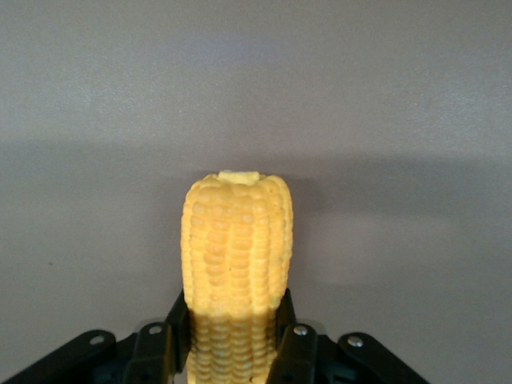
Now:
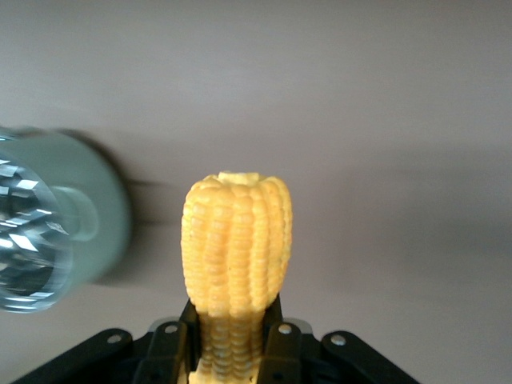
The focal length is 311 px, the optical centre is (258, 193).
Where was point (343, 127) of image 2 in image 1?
[5, 183]
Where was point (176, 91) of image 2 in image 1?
out of view
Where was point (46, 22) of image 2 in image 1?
out of view
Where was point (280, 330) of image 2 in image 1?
on the gripper
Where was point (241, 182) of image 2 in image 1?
moved
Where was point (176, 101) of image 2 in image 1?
out of view
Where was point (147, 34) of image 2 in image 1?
out of view
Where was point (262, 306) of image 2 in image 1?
moved
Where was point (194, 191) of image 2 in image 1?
moved
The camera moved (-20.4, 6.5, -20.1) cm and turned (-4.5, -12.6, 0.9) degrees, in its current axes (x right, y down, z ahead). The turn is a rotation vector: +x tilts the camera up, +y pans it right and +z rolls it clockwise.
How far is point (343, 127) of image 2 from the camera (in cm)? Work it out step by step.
In image 1: (5, 183)
Lens distortion: small
Without the rotation = (5, 183) rotated by (4.5, 12.6, -0.9) degrees = (102, 164)
Shift in x = 102 - 343 = -241 px
Pixels from centre = 102 - 258 = -156 px
Depth = (focal length · move right - pixels from centre · move ahead) / shift = (311 · (-20.4) - (-156) · (-20.1)) / (-241) = (-6344.4 - 3135.6) / (-241) = -9480 / (-241) = 39.3 cm
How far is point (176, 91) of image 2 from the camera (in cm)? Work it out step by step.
In image 1: out of view, so can't triangulate
Depth ≈ 43.3 cm
